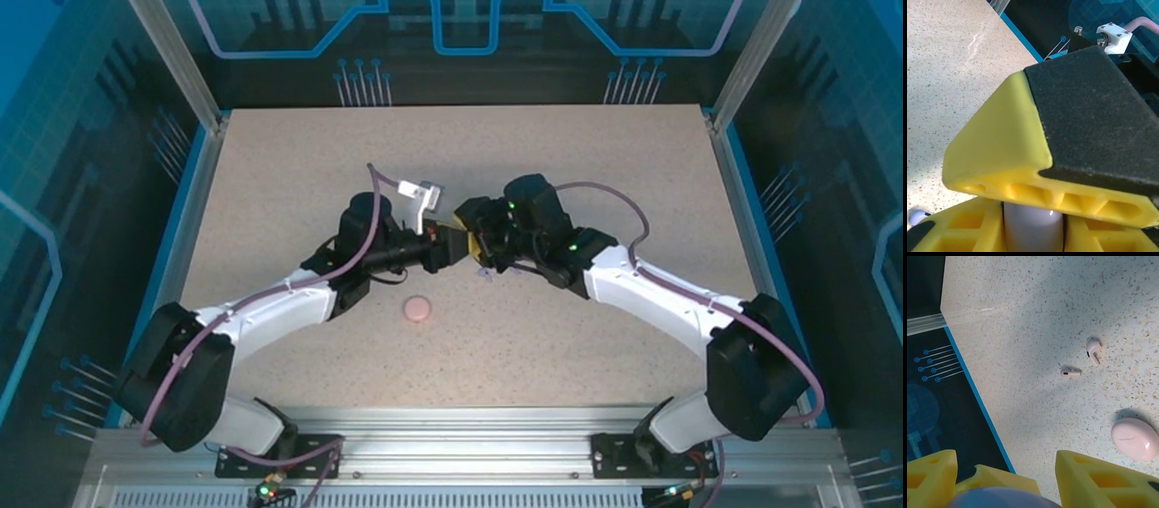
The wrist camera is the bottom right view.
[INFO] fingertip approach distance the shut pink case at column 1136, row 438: 4 inches
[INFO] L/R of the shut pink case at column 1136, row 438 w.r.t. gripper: Right
